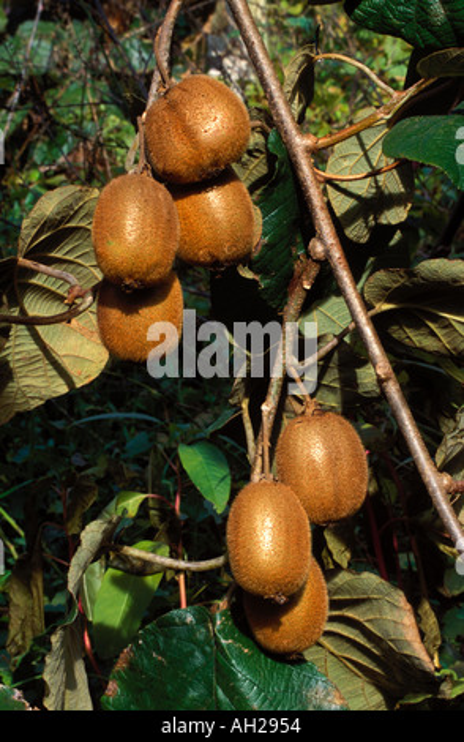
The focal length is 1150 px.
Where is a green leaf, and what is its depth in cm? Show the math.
Pixel: (212, 670)
Edges: (120, 663), (335, 689)
Span in pixels = √((335 - 120)² + (689 - 663)²) = 217 px
Real span ≈ 12.1 cm
Distance = focal length · real span / span in pixels = 1150 · 12.1 / 217 = 64.1 cm
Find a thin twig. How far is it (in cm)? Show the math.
Pixel: (278, 378)
Edges: (253, 480), (308, 258)
Span in pixels = √((308 - 253)² + (480 - 258)²) = 229 px
Real span ≈ 13.2 cm
Distance = focal length · real span / span in pixels = 1150 · 13.2 / 229 = 66.3 cm
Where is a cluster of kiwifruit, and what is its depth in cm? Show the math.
Pixel: (171, 213)
Edges: (117, 356), (221, 84)
Span in pixels = √((221 - 117)² + (356 - 84)²) = 291 px
Real span ≈ 14.8 cm
Distance = focal length · real span / span in pixels = 1150 · 14.8 / 291 = 58.5 cm
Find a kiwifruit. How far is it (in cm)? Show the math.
Pixel: (269, 540)
Edges: (262, 480), (276, 600)
Span in pixels = √((276 - 262)² + (600 - 480)²) = 121 px
Real span ≈ 6.2 cm
Distance = focal length · real span / span in pixels = 1150 · 6.2 / 121 = 58.9 cm
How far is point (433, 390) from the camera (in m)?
0.872
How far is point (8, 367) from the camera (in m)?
0.727
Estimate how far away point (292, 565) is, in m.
0.590
